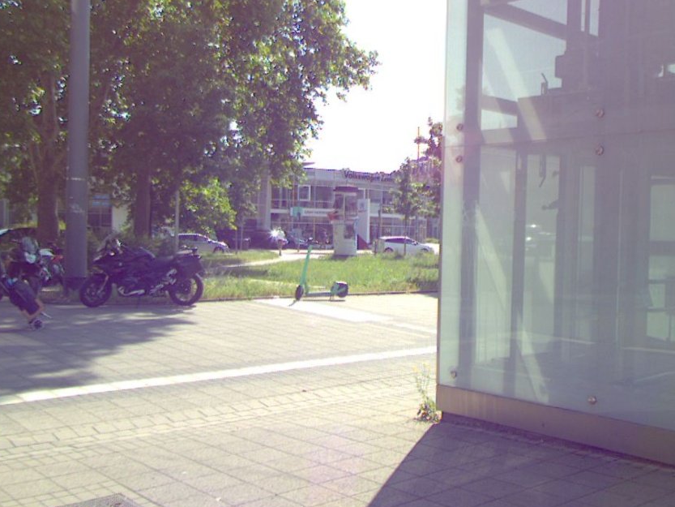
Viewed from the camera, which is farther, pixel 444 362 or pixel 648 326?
pixel 444 362

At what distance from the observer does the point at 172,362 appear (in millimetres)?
8749

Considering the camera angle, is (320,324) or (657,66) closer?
(657,66)

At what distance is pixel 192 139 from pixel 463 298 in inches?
468

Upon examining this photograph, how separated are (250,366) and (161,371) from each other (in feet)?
3.13

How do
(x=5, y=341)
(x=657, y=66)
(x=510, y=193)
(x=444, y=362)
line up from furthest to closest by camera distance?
1. (x=5, y=341)
2. (x=444, y=362)
3. (x=510, y=193)
4. (x=657, y=66)

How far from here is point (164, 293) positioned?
47.4 feet

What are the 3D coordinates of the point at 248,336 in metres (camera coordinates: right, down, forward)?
(-1.18, 1.06, 10.69)

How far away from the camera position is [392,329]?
11.9 metres

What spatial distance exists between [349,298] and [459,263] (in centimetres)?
948

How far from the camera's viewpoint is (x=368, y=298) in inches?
631

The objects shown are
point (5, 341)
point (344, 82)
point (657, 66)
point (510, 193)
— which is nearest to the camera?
point (657, 66)

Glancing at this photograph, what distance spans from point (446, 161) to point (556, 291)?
1399 mm

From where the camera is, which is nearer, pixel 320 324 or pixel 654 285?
pixel 654 285

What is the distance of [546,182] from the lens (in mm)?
5884

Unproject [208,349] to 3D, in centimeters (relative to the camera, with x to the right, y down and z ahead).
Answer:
(-154, 110, 961)

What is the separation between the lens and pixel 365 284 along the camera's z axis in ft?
64.8

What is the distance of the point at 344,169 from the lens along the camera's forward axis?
3015 inches

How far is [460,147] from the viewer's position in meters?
6.46

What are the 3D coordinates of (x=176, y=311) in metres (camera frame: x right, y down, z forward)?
(-2.59, 0.90, 12.93)

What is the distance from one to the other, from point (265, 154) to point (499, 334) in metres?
27.0

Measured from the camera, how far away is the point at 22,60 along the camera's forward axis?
1753 centimetres

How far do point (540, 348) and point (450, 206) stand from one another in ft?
4.31
